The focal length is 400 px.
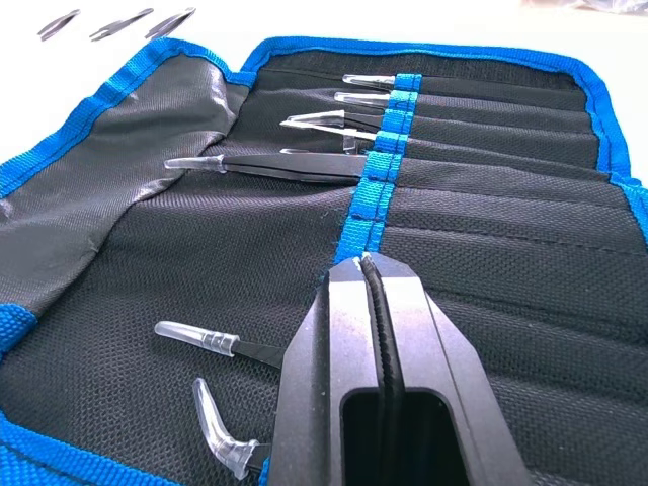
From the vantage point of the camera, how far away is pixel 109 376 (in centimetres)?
10.5

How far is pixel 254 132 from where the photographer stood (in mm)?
185

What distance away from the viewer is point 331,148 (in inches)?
6.59

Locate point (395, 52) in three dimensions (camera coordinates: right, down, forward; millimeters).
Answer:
(37, -97, 204)

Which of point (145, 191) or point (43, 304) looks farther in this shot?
point (145, 191)

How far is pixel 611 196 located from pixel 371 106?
0.10 metres

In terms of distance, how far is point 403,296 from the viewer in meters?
0.07

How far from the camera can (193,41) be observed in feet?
0.86

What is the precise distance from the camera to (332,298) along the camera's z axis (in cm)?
7.3

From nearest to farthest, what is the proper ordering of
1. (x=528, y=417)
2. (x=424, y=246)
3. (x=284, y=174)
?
(x=528, y=417) → (x=424, y=246) → (x=284, y=174)

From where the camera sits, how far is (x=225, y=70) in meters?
0.21

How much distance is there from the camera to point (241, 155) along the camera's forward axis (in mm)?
170

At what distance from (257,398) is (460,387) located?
56mm

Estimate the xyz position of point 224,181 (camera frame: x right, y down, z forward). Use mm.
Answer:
(-39, -23, 156)

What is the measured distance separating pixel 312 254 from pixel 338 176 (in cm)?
3.8

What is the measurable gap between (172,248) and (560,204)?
0.412ft

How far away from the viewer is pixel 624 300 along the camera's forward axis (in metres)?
0.10

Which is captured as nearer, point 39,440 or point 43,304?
point 39,440

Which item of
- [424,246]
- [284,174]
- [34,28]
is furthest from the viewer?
[34,28]

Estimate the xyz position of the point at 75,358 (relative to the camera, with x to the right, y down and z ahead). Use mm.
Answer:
(-68, 33, 108)

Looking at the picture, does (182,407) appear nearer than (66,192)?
Yes

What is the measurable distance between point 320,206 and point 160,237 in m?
0.06

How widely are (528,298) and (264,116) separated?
0.14m
